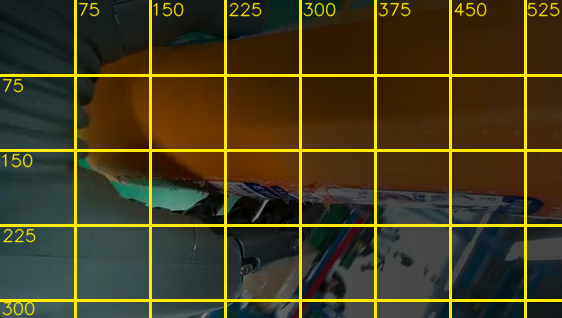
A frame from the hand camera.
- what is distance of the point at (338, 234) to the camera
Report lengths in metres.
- 2.21 meters
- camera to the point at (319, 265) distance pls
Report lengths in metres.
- 2.24 meters
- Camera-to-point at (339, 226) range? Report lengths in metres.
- 2.27 meters
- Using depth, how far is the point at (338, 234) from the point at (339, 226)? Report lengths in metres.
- 0.08 meters
